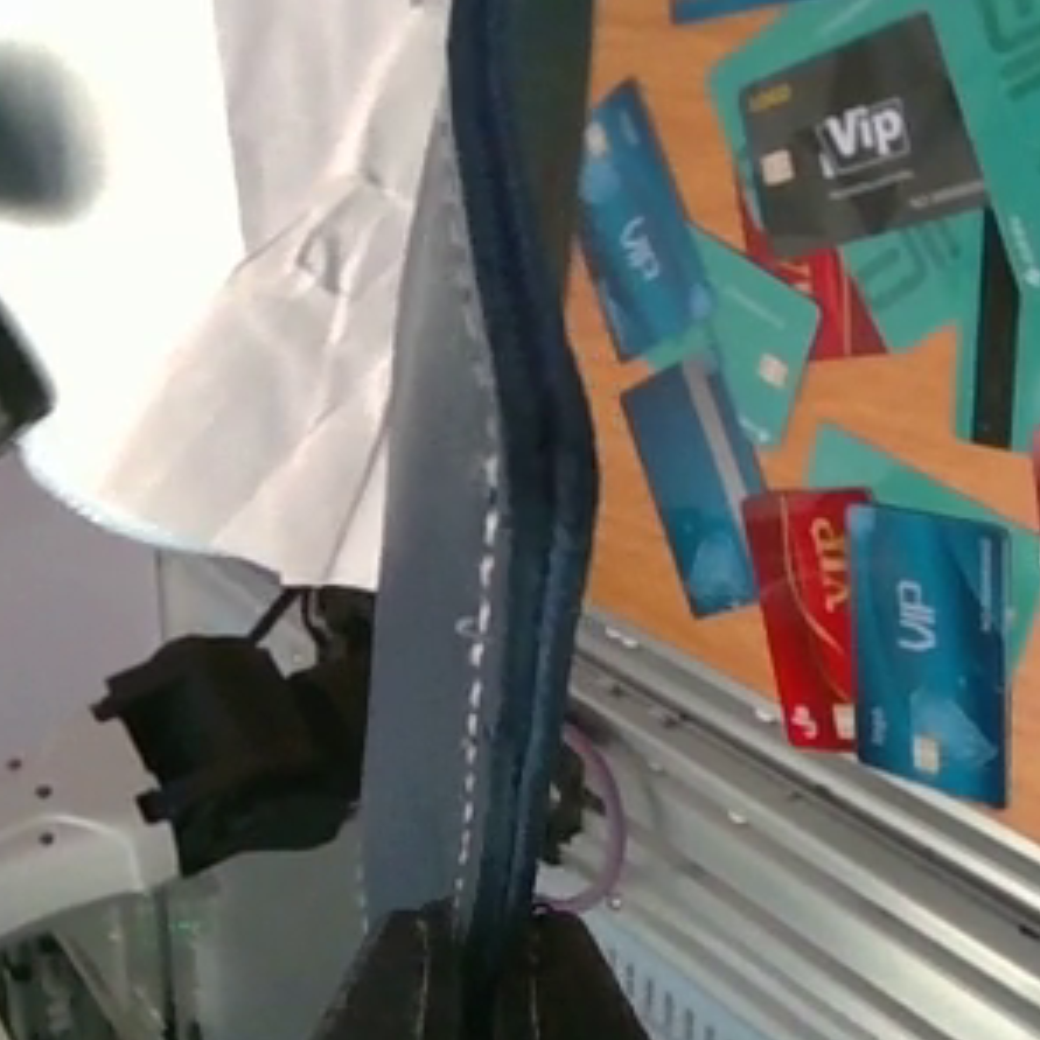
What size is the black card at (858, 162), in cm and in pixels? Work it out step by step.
Actual span ≈ 5.5 cm
Opposite edges: (823, 53), (881, 232)
Span in pixels = √((881 - 823)² + (232 - 53)²) = 188 px
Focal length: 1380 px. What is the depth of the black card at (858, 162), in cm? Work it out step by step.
Depth = focal length · actual span / span in pixels = 1380 · 5.5 / 188 = 40.4 cm
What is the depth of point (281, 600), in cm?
72.1
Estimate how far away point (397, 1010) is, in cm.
7.6
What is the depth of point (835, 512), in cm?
42.6
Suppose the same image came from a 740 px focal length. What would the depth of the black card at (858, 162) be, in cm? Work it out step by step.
Depth = focal length · actual span / span in pixels = 740 · 5.5 / 188 = 21.6 cm
